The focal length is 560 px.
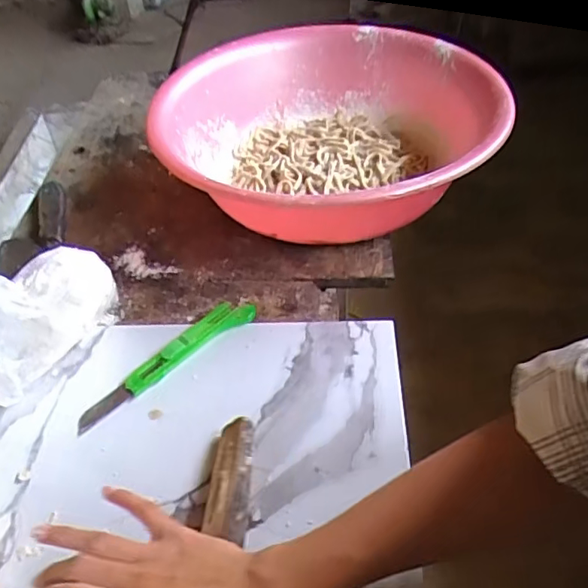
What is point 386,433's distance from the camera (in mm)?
473

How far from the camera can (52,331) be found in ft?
1.716

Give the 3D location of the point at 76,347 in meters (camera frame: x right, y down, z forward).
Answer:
(-0.214, 0.052, 0.554)

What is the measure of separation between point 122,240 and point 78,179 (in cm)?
17.0

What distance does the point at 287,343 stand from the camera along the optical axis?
544mm

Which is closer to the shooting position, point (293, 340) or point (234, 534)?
point (234, 534)

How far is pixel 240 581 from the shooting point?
1.124ft

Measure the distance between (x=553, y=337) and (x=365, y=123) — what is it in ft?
4.078

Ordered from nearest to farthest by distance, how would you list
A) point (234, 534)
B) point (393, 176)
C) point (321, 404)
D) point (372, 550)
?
point (372, 550), point (234, 534), point (321, 404), point (393, 176)

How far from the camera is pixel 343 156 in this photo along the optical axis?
2.412ft

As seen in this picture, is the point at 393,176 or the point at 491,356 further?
the point at 491,356

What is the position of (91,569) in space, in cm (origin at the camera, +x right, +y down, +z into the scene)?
(-12.6, 17.2, 35.1)

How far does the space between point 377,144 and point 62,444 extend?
20.84 inches

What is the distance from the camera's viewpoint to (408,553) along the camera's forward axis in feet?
1.135

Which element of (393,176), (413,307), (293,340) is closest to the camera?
(293,340)

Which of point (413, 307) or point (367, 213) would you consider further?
point (413, 307)

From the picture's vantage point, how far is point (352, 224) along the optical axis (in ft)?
1.877

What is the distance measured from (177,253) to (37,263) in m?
0.162

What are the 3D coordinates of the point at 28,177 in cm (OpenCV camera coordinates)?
(-99.3, -43.7, 210.9)

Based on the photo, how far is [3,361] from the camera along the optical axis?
0.492 metres

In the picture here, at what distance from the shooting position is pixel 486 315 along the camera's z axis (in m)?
1.674

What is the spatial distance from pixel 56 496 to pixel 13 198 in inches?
71.95

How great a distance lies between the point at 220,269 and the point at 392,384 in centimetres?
24.2
